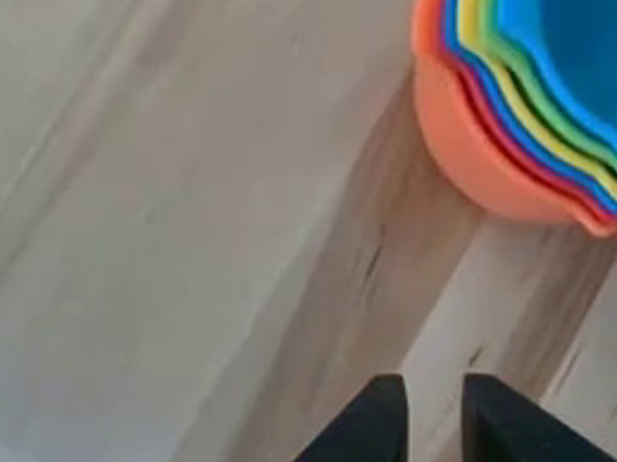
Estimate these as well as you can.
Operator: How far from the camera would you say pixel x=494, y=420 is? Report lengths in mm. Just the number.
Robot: 85
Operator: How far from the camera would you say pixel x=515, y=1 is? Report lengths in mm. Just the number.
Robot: 173
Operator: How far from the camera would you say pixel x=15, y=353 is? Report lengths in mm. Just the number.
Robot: 220
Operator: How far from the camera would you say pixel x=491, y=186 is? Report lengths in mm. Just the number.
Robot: 203
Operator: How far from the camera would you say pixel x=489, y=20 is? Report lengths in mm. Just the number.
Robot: 175
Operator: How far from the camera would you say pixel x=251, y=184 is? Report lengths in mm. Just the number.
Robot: 233
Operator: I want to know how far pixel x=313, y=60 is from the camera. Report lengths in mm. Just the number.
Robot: 240
